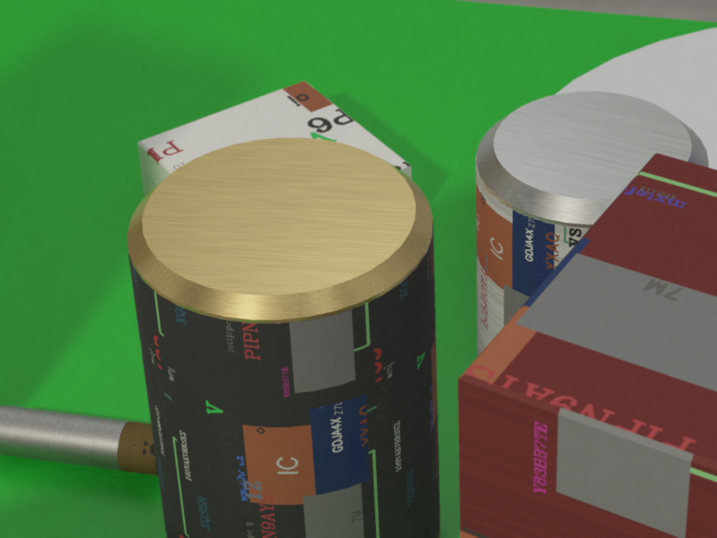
distance from camera to the can at pixel (290, 344) - 46 centimetres
pixel (71, 357) distance from lens - 62 centimetres
pixel (12, 116) z-depth - 73 centimetres
3D distance between the can at pixel (290, 344) and pixel (708, 17) - 207 centimetres
